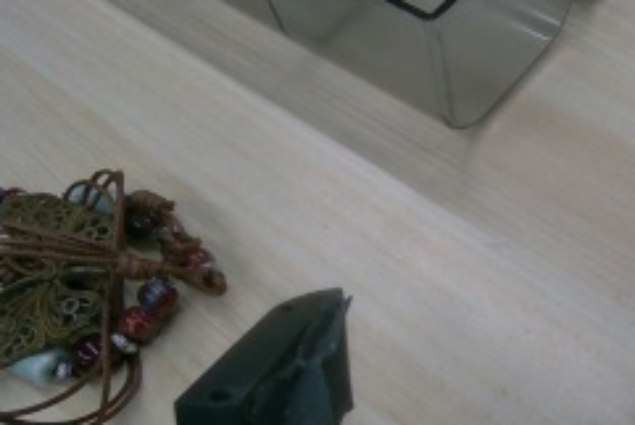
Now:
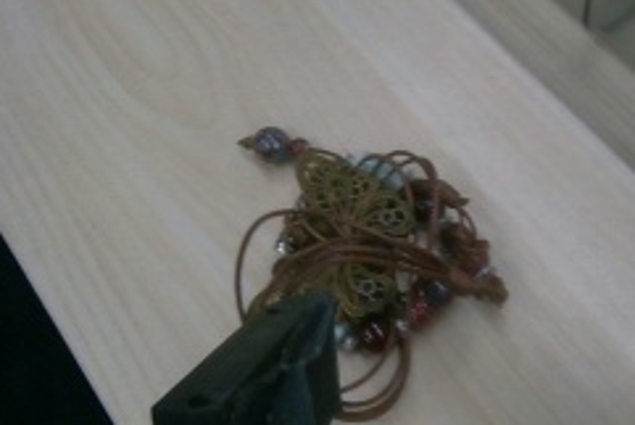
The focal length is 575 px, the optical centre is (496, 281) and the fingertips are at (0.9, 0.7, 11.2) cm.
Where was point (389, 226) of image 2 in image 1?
[92, 242]
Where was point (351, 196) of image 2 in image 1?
[54, 224]
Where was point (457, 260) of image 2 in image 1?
[169, 261]
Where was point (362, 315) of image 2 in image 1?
[66, 335]
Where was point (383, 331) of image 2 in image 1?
[99, 348]
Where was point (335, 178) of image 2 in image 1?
[38, 212]
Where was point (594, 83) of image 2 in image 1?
[314, 87]
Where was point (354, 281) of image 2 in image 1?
[56, 302]
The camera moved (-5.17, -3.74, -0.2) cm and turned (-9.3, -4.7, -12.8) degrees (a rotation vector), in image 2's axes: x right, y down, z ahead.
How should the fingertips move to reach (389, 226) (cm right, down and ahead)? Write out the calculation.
In image 1: (92, 242)
Lens distortion: small
Without the rotation = (92, 242) rotated by (9.3, 4.7, 12.8) degrees = (174, 68)
Parallax in x = 174 - 389 = -215 px
Pixels from centre = 174 - 496 = -322 px
Depth = (focal length * move right - pixels from centre * move ahead) / parallax = (575 * (-5.17) - (-322) * (-0.2)) / (-215) = (-2972.75 - 64.4) / (-215) = -3037.15 / (-215) = 14.1 cm
Right of the camera = (x - centre x) * depth / focal length = (389 - 496) * 14.1 / 575 = -2.6 cm
Down from the camera = (y - centre y) * depth / focal length = (226 - 281) * 14.1 / 575 = -1.3 cm
From the fingertips = (right, down, depth) - fingertips = (-2.6, -1.3, 14.1) - (0.9, 0.7, 11.2) = (-3.5, -2.0, 2.9) cm
Between the fingers? no
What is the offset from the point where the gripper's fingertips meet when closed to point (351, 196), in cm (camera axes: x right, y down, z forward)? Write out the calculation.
In image 1: (54, 224)
Lens distortion: small
Without the rotation = (54, 224) rotated by (9.3, 4.7, 12.8) degrees = (141, 43)
Parallax in x = 141 - 351 = -210 px
Pixels from centre = 141 - 496 = -355 px
Depth = (focal length * move right - pixels from centre * move ahead) / parallax = (575 * (-5.17) - (-355) * (-0.2)) / (-210) = (-2972.75 - 71) / (-210) = -3043.75 / (-210) = 14.5 cm
Right of the camera = (x - centre x) * depth / focal length = (351 - 496) * 14.5 / 575 = -3.7 cm
Down from the camera = (y - centre y) * depth / focal length = (196 - 281) * 14.5 / 575 = -2.1 cm
From the fingertips = (right, down, depth) - fingertips = (-3.7, -2.1, 14.5) - (0.9, 0.7, 11.2) = (-4.6, -2.8, 3.3) cm
Between the fingers? no
